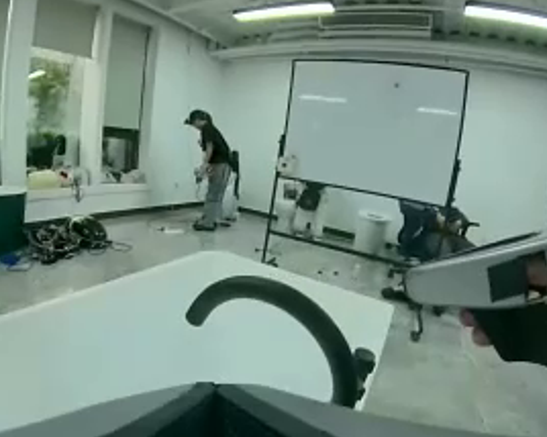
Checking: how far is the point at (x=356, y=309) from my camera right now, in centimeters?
92.4 cm

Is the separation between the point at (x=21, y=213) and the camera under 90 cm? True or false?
False

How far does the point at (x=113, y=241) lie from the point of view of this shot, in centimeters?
261.4 cm

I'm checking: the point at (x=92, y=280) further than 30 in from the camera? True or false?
True

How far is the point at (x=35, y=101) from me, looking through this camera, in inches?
97.0 in

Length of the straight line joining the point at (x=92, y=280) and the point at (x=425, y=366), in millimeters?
2149 mm

